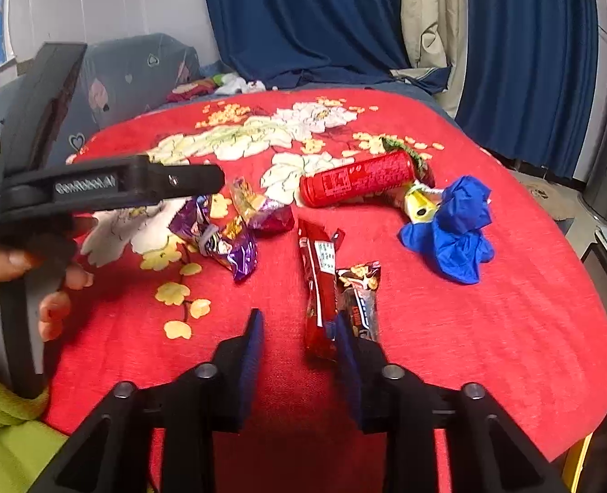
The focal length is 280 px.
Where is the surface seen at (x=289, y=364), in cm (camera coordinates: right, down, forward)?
(-0.7, 6.1, 13.4)

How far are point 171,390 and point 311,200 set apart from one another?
0.639 feet

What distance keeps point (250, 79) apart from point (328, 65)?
46.5 centimetres

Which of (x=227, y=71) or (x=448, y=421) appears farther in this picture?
(x=227, y=71)

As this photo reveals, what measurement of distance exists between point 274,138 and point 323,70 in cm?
131.0

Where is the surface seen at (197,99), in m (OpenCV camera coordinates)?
(-0.547, -0.768, 1.222)

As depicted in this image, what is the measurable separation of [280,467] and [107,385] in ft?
0.358

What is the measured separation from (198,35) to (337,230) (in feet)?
6.494

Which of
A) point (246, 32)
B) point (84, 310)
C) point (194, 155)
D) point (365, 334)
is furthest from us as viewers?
point (246, 32)

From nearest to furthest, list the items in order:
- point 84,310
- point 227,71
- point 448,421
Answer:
point 448,421 < point 84,310 < point 227,71

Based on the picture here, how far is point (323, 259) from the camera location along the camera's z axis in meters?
0.156

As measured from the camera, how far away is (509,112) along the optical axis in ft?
4.252

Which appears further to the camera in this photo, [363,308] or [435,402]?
[363,308]

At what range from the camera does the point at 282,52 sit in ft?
4.267

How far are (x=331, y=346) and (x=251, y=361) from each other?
0.151 feet

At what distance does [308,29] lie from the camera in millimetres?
1256

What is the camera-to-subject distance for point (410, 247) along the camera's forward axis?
198 millimetres

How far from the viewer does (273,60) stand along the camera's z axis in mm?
1308

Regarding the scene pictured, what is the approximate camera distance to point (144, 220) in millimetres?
234

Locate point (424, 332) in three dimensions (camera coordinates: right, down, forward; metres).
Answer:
(0.071, 0.050, 0.146)

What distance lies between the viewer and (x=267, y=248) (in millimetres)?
201

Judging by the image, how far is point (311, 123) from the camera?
0.413 metres

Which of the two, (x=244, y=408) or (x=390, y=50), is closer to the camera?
(x=244, y=408)
